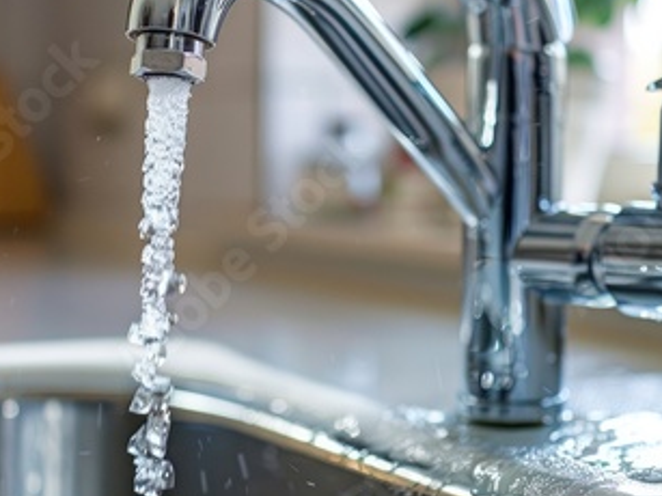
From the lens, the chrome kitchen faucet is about 102.7 centimeters away.
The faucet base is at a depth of 104.7 centimeters.
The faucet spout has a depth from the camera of 94.7 centimeters.
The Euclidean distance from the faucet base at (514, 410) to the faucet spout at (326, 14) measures 23.0 centimeters.
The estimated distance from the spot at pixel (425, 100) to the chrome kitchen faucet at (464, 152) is 4.5 centimeters.
